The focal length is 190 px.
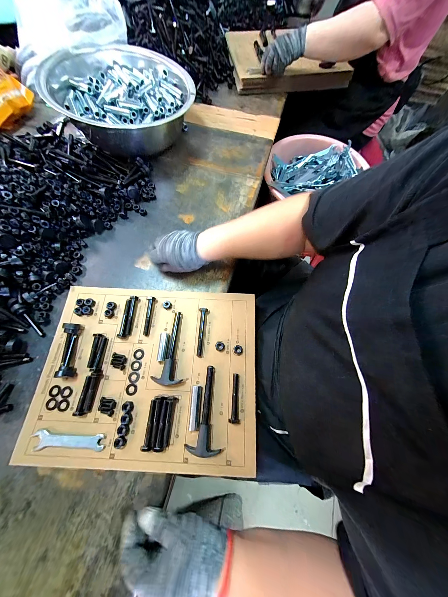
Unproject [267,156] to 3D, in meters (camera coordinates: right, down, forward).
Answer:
(0.124, -0.409, 0.549)

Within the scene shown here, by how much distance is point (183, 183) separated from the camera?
0.511 m

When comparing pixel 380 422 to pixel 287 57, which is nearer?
pixel 380 422

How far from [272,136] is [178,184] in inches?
13.35

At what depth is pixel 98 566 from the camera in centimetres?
26.6

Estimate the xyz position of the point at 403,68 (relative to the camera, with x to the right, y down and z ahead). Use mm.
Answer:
(615, -791, 654)

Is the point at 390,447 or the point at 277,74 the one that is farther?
the point at 277,74

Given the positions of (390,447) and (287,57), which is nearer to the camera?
(390,447)

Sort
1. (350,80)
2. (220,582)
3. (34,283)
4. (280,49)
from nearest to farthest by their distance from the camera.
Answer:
(220,582)
(34,283)
(280,49)
(350,80)

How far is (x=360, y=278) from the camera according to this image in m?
0.197

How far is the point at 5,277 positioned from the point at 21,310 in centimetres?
7.3

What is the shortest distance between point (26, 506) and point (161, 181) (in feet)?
2.198

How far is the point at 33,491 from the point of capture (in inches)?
11.36

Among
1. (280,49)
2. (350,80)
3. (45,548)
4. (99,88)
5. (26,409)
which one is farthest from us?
(350,80)

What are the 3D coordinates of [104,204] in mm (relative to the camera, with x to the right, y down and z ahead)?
(-284, -223, 452)

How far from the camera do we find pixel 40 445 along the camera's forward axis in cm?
30.1

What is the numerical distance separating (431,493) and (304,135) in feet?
3.056

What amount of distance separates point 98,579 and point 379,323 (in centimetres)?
48.7

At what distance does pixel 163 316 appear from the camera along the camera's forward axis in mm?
380

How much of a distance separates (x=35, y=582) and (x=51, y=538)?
0.044m

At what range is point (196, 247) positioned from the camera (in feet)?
1.128

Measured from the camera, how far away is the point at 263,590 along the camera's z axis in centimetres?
21.1

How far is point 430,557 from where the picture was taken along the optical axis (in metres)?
0.116
